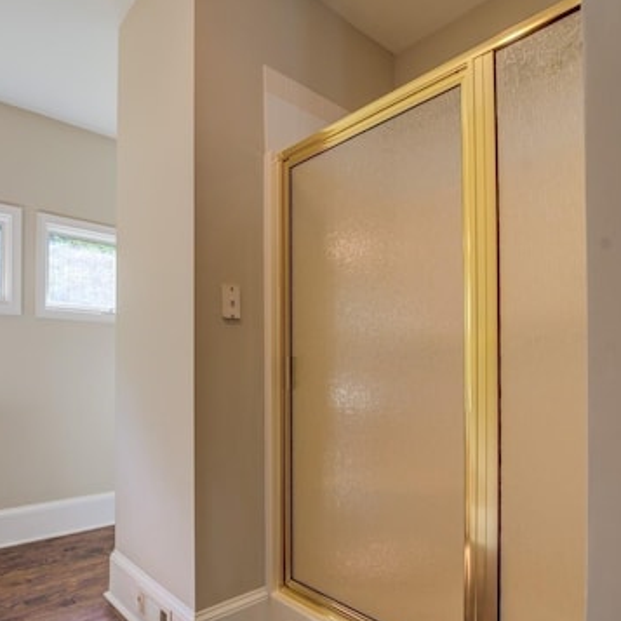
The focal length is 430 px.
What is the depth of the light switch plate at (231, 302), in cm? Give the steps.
Endpoints: (230, 283), (231, 321)
Physical size ~ 13.9 cm
Size in the image = sqrt((231 - 230)**2 + (321 - 283)**2) = 38 px
Distance = focal length * physical size / size in the image = 430 * 13.9 / 38 = 157.3 cm
